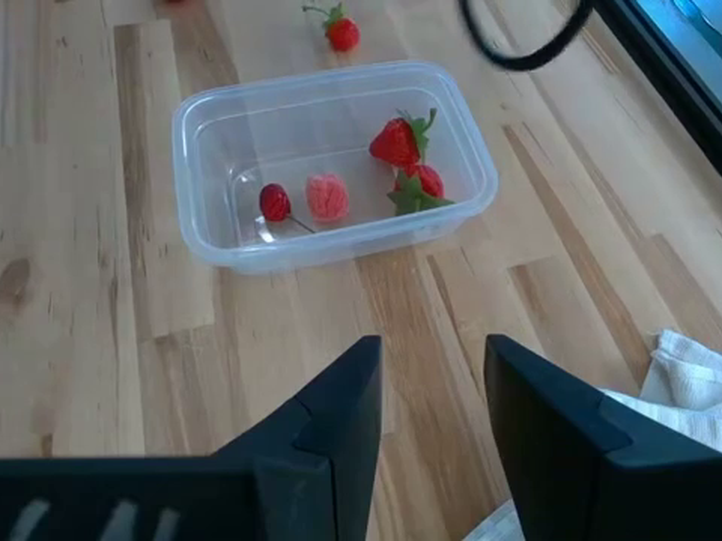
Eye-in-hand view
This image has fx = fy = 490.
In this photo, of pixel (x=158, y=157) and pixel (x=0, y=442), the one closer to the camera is pixel (x=0, y=442).
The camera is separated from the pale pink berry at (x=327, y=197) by 12.3 in.
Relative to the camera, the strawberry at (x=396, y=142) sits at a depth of 12.9 in.
